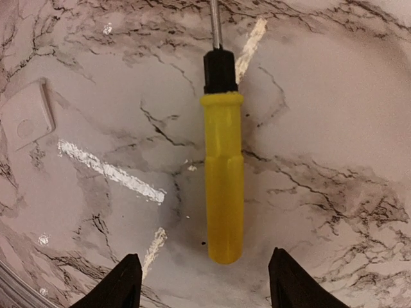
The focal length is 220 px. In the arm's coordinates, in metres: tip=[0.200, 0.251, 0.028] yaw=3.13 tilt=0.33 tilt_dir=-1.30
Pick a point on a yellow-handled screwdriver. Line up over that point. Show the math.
Yellow-handled screwdriver: pixel (222, 186)
Spot straight below the gripper: (206, 254)
Offset right in the image ≈ 0.008 m
Offset up in the image ≈ 0.037 m
Image right, in the arm's axes = (cos(yaw), sin(yaw)) = (cos(3.13), sin(3.13)) = (-1.000, 0.012)
Image up, in the arm's axes = (-sin(yaw), cos(yaw)) = (-0.012, -1.000)
Move = offset right × image right + offset up × image up = 0.008 × (-1.000, 0.012) + 0.037 × (-0.012, -1.000) = (-0.008, -0.037) m
Goal = tip + move = (0.200, 0.251) + (-0.008, -0.037) = (0.192, 0.214) m
Distance to move = √((-0.008)² + (-0.037)²) = 0.038 m
Lined up already (within 0.02 m)? 0.038 ≥ 0.02, so no
